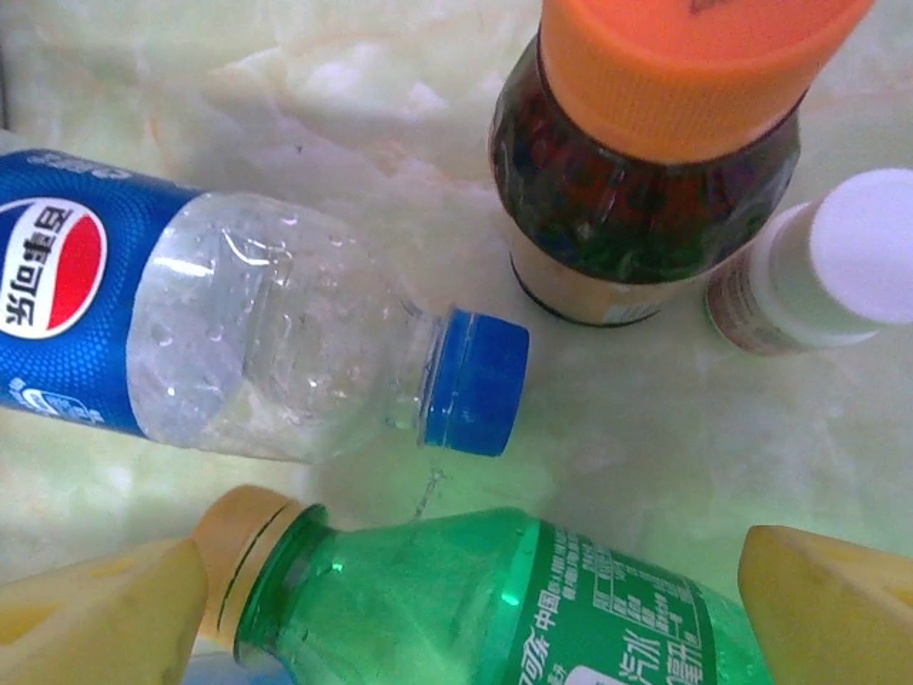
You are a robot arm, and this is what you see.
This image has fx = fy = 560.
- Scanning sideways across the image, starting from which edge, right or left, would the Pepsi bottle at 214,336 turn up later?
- Right
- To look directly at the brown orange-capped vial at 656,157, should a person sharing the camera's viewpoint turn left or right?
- Right
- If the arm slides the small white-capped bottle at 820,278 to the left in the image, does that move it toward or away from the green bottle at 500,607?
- Toward
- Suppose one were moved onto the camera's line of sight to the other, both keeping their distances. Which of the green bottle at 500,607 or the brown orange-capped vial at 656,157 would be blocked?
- The green bottle
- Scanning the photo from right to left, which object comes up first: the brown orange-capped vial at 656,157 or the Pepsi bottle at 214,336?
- The brown orange-capped vial
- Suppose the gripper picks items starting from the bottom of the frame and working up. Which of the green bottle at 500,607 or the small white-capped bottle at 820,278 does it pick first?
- The green bottle
